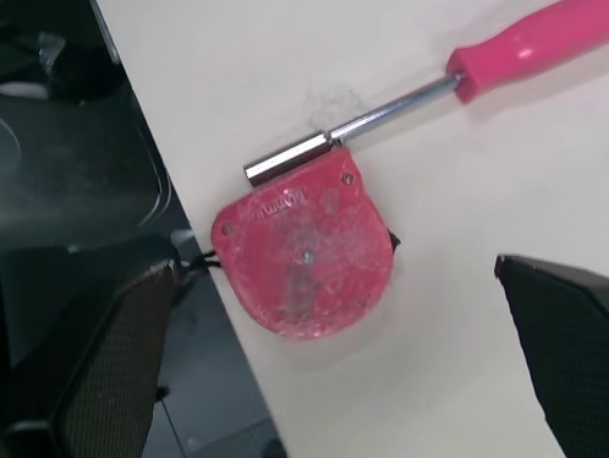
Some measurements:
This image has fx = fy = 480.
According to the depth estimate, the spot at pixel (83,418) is 2.4 inches from the camera.
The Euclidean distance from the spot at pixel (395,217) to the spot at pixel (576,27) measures 4.0 inches.
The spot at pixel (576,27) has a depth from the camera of 7.4 inches.
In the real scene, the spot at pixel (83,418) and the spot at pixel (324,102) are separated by 6.4 inches, point to point.
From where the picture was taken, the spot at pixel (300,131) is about 7.8 inches away.
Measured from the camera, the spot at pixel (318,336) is 7.1 inches away.
